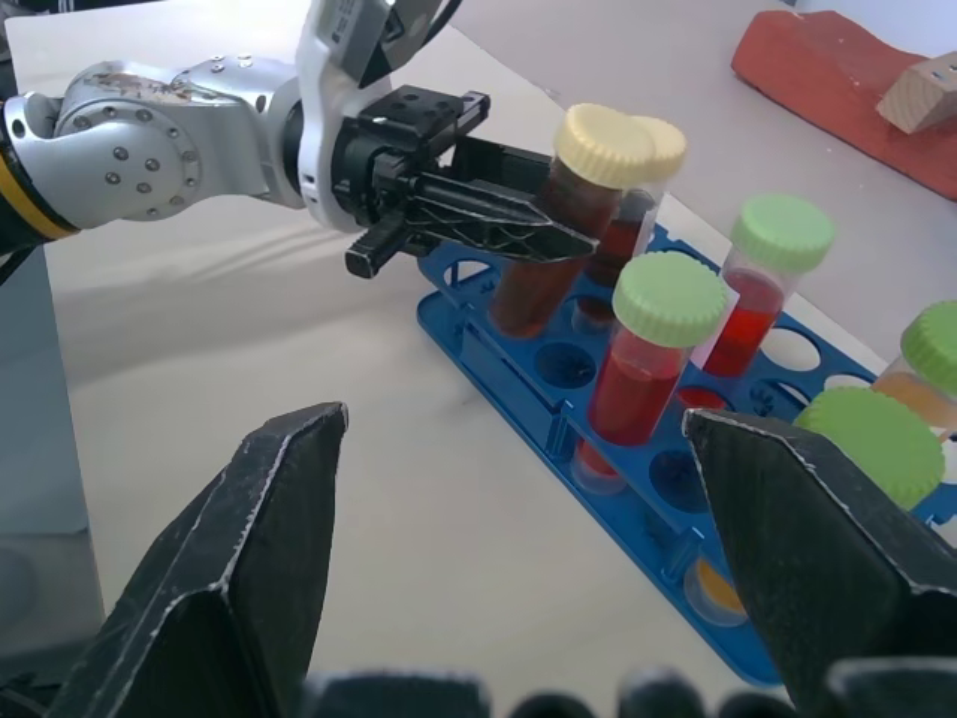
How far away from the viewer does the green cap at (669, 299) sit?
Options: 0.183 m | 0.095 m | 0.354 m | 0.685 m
0.183 m
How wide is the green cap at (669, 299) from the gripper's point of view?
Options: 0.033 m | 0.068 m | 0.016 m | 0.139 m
0.033 m
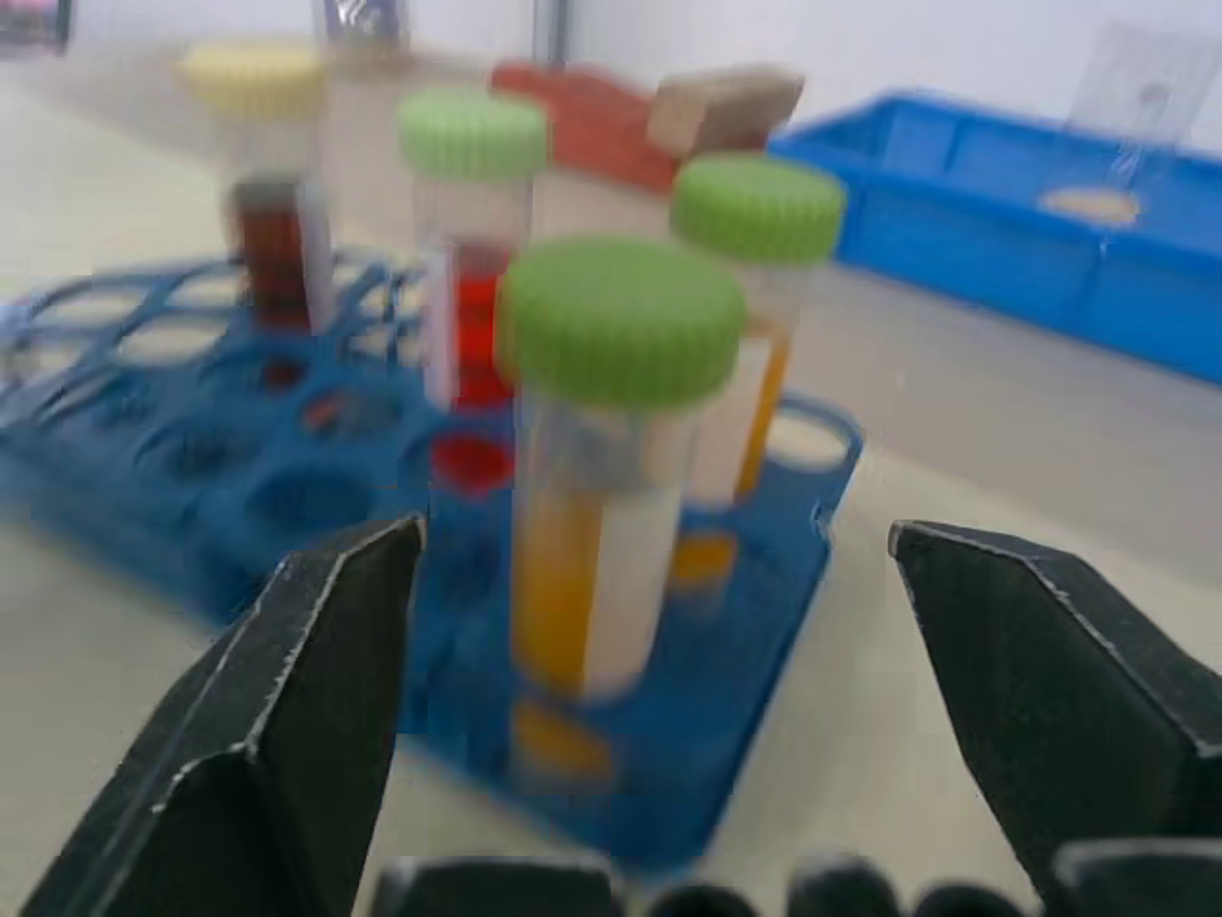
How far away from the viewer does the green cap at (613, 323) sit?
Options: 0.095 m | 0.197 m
0.095 m
